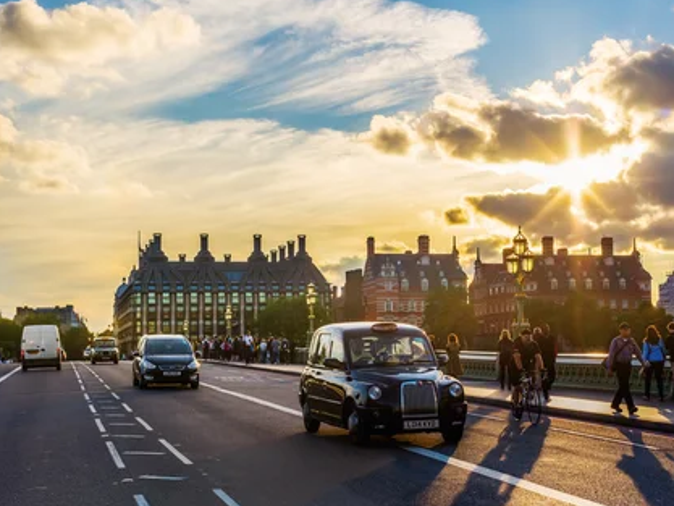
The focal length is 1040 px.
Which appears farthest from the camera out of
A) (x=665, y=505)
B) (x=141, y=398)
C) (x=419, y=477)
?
(x=141, y=398)

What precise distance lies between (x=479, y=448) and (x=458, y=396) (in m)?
0.85

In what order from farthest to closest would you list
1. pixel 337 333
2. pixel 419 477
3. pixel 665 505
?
pixel 337 333 > pixel 419 477 > pixel 665 505

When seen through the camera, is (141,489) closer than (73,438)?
Yes

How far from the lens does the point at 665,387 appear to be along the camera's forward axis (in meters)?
27.3

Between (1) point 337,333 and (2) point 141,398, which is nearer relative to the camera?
(1) point 337,333

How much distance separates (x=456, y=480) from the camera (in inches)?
470

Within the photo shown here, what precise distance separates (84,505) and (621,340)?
1326 centimetres

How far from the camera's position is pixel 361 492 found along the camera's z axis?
11.1 meters

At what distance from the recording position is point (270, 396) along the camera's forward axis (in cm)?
2962

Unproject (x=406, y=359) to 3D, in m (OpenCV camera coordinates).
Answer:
(1.11, 1.71, 16.67)

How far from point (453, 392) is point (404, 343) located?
4.83 ft

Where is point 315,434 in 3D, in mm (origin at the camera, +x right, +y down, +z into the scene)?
(-360, 3099, 17759)

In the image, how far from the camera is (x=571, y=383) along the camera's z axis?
31.3m

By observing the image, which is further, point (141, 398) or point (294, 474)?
point (141, 398)

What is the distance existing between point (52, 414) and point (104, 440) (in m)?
6.59

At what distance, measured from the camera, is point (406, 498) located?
10678 mm

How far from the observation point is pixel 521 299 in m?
30.9

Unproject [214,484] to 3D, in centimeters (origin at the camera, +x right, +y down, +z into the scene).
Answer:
(-140, 264, 1182)

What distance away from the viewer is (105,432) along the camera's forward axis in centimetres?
1845

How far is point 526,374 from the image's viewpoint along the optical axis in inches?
822

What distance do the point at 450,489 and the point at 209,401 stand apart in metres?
16.6

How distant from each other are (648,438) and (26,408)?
604 inches
